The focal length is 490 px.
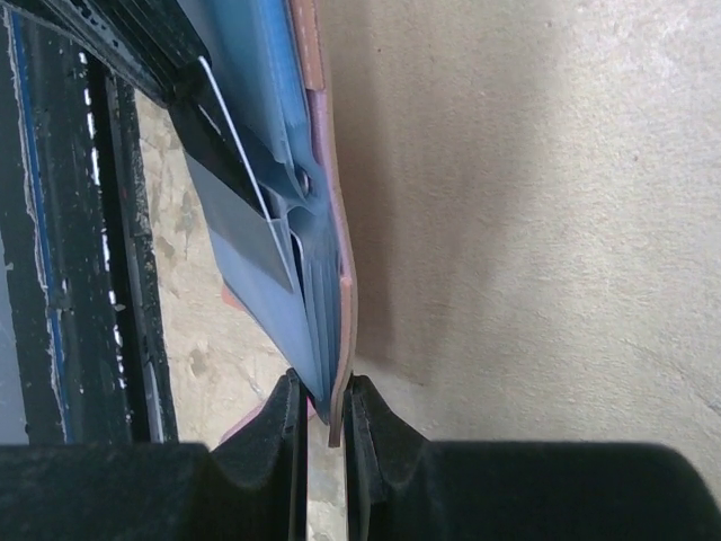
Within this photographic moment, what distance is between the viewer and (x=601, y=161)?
134 millimetres

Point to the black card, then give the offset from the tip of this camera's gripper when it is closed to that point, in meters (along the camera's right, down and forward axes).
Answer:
[219, 147], offset (-0.023, -0.067, -0.032)

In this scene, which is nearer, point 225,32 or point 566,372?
point 225,32

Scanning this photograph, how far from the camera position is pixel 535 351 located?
0.482 feet

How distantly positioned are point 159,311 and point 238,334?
0.190 ft

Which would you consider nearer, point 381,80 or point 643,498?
point 643,498

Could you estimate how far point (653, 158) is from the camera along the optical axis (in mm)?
127

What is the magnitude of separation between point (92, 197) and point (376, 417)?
8.85 inches

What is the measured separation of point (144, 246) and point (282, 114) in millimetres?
179

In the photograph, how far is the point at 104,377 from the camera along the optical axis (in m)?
0.27

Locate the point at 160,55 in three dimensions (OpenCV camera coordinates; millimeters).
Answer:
(-46, -49, 109)

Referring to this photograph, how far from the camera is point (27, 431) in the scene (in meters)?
0.31

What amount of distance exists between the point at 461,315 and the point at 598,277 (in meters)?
0.04

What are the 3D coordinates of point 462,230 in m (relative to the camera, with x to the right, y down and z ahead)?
(0.032, -0.012, 0.155)

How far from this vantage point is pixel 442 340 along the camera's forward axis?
16.2 centimetres

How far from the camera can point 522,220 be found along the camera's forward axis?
145 millimetres

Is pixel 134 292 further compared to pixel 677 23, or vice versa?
pixel 134 292

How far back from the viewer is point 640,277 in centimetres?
13.1
